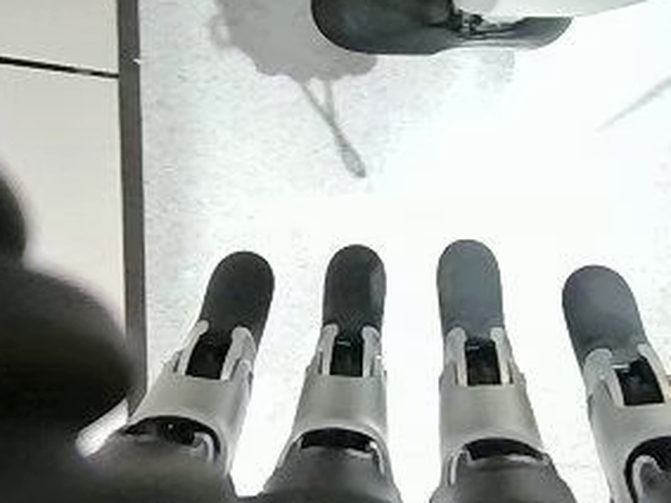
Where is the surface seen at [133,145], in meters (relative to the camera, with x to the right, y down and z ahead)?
(-0.143, -0.076, 0.538)

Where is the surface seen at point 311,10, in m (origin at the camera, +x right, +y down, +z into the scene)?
(-0.017, -0.179, 0.551)

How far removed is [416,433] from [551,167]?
0.777 ft

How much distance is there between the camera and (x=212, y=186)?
57.2 cm

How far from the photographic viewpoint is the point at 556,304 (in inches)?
23.03

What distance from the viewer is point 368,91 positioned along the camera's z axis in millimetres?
561

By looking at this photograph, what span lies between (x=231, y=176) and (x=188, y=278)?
0.08m

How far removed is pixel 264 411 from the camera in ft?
1.97

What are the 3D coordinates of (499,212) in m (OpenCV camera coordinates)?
(0.127, -0.031, 0.574)

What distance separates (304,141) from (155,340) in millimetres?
188

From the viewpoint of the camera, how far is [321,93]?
0.56 metres

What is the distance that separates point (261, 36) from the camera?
1.823 ft

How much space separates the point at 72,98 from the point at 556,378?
409 mm

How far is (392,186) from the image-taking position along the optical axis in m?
0.57

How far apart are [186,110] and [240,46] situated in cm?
6.3

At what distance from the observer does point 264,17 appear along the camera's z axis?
1.816 feet

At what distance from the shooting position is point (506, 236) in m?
0.58
